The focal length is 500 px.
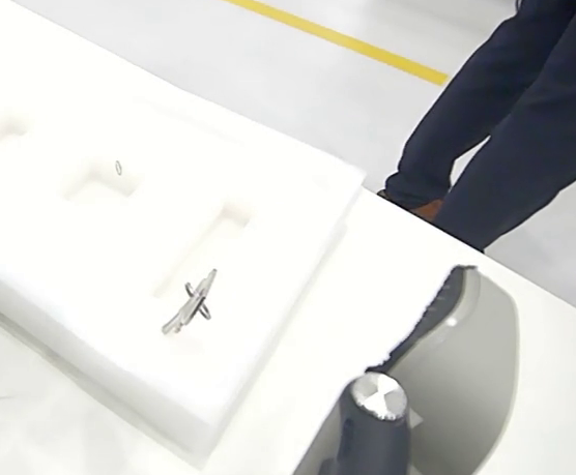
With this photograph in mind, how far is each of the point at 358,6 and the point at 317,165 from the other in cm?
214.4

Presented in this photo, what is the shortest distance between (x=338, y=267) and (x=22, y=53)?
35.7 centimetres

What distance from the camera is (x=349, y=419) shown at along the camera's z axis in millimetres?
86

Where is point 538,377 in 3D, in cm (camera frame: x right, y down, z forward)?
(14.0, 8.2, 33.1)

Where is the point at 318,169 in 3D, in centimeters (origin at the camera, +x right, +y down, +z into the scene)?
(1.7, -4.4, 35.5)

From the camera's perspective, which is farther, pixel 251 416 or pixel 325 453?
pixel 251 416

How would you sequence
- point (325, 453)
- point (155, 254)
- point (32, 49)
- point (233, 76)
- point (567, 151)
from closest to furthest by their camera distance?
point (325, 453) < point (155, 254) < point (32, 49) < point (567, 151) < point (233, 76)

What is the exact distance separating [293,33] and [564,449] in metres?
1.916

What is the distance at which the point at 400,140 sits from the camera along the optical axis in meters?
1.651

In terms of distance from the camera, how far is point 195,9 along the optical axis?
6.566ft

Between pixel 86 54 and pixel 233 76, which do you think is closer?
pixel 86 54

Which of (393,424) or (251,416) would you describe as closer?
(393,424)

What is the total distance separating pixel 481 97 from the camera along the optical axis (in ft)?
3.601

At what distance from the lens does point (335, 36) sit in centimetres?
205.3

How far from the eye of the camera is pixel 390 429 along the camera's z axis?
85mm

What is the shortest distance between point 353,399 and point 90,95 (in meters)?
0.344

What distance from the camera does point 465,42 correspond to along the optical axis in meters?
2.221

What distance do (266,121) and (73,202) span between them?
1.322 meters

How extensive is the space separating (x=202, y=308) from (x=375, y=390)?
181 mm

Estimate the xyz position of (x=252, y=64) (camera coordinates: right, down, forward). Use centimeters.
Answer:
(-13.2, -59.5, 178.4)

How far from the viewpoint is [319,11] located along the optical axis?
2.181 meters

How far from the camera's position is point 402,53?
2.051 m

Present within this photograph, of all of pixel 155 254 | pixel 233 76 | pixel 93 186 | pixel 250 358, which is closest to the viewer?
pixel 250 358
